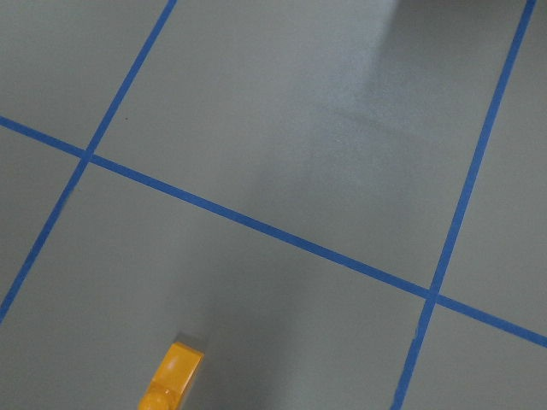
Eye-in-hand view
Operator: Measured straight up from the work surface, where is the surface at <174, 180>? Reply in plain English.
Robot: Its height is 0 mm.
